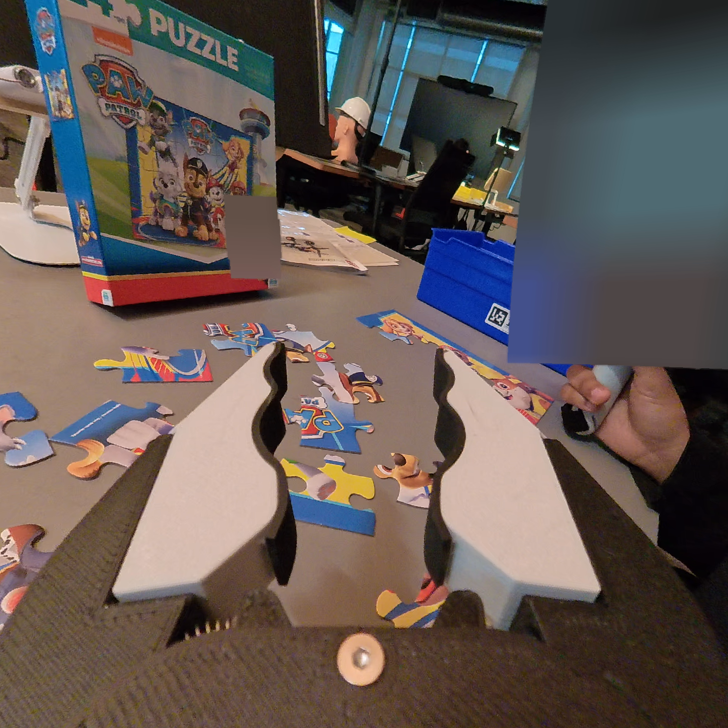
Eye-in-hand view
### From where this photo was taken, how far away is the spot at (414, 601)? No need to be exact.
The camera is 19 cm from the spot at (414, 601).

### How far does the spot at (414, 601) sit from the spot at (406, 238)? No need to be exact.
Estimated: 257 cm.

### If I'm looking through this camera, how far away is the spot at (169, 27)? No need to be exact.
Estimated at 31 cm.

### From this vantage point, how far off is the spot at (406, 238)? No need to be exact.
257 cm, roughly.

### The spot at (27, 14) — depth? No need to be exact.
That's 28 cm.

